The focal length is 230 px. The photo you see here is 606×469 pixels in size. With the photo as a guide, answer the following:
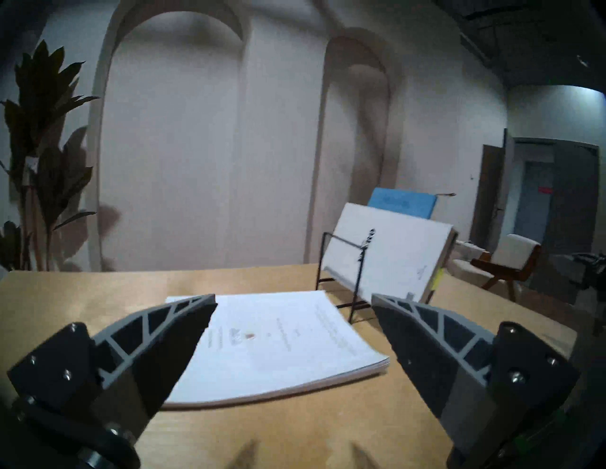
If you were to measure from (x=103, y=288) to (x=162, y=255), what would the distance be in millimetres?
1110

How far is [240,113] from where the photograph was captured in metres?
1.265

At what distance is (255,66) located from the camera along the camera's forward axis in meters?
1.215

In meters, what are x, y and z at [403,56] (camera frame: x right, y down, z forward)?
(0.857, -1.430, 1.632)

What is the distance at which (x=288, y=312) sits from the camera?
1.246 feet

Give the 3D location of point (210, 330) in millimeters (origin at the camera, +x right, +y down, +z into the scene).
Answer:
(-124, 139, 315)

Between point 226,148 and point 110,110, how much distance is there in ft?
2.315

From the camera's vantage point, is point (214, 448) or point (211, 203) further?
point (211, 203)

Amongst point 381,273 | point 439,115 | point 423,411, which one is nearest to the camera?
point 423,411

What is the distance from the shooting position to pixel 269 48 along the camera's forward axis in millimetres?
1219

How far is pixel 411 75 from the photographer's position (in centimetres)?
170.2

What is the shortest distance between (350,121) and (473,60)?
2.365 metres

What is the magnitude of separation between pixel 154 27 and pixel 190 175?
37.17 inches

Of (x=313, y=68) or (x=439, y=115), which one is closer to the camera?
(x=313, y=68)

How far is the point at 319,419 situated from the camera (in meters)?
0.213

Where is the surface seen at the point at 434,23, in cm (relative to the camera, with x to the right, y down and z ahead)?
(130.1, -199.5, 170.8)

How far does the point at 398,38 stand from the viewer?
1.575 m

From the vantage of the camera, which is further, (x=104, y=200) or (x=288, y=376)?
(x=104, y=200)

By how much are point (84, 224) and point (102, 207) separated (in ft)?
0.676

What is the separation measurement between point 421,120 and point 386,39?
71.4 centimetres

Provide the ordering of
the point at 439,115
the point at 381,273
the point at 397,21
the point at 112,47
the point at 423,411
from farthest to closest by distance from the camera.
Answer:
the point at 439,115
the point at 397,21
the point at 112,47
the point at 381,273
the point at 423,411

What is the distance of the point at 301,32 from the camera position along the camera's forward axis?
1.267 m

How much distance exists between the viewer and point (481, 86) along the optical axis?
2.508 meters
